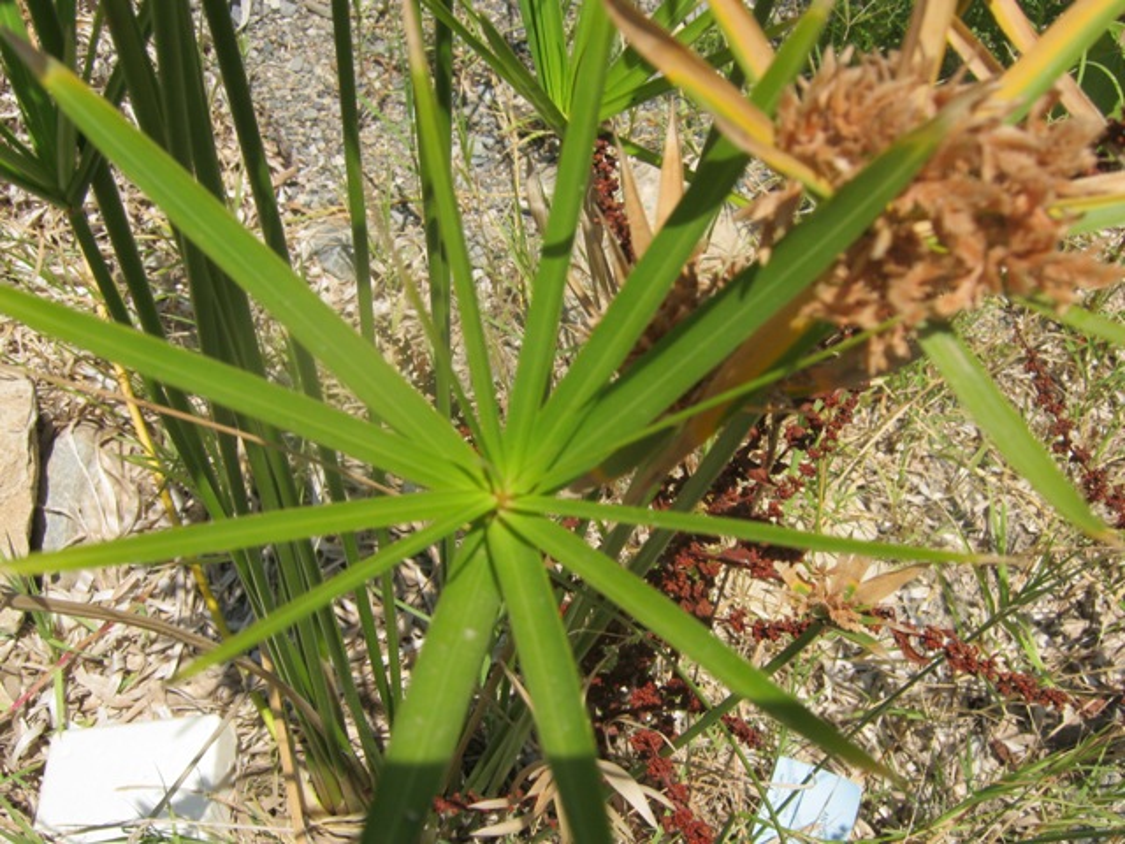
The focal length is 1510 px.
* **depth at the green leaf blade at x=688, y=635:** 490 millimetres.
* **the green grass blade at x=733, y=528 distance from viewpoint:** 485 millimetres.
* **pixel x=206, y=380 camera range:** 510 millimetres.
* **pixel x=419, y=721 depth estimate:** 488 millimetres.
